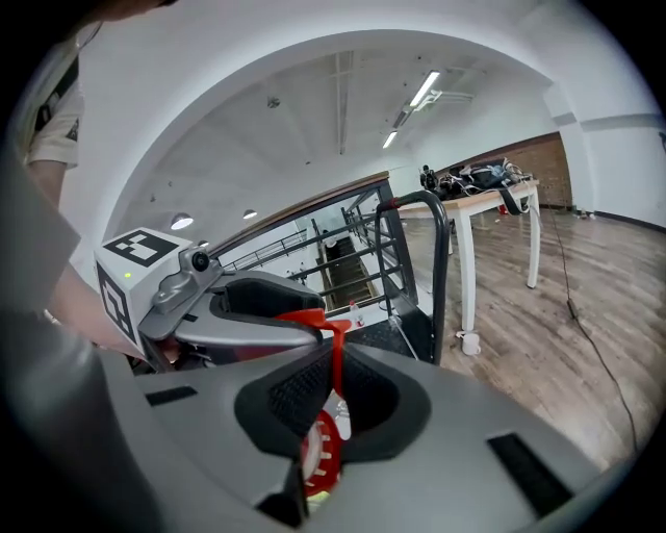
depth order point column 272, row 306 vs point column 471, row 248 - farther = point column 471, row 248
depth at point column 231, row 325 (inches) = 4
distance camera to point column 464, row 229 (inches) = 23
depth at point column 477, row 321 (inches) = 31
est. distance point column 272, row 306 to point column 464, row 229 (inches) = 31
